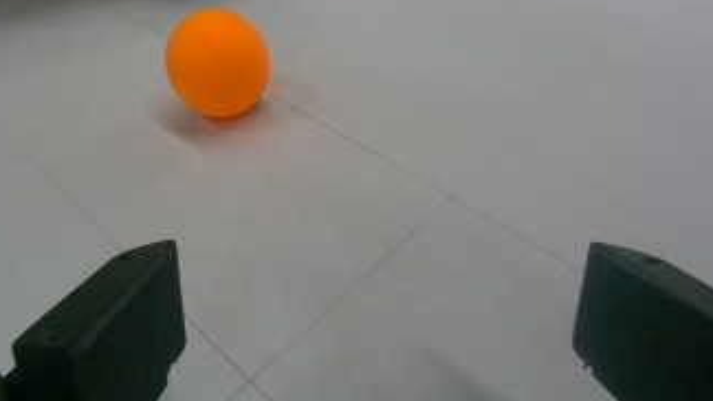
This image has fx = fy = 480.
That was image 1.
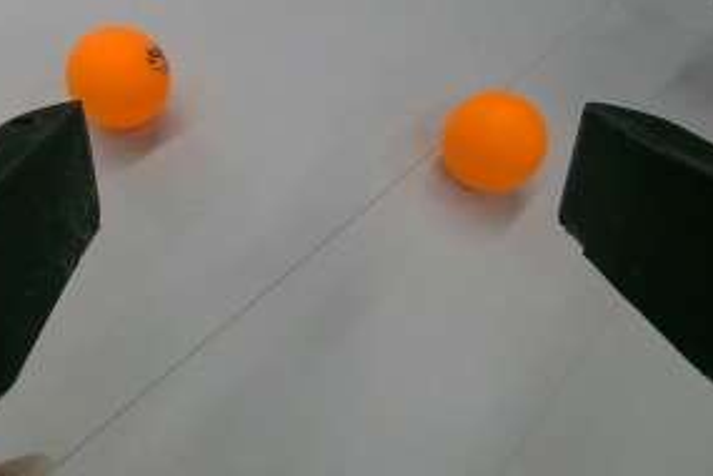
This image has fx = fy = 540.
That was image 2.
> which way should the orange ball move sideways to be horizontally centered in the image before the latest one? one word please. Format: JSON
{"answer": "right"}
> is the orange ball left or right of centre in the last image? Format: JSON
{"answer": "right"}
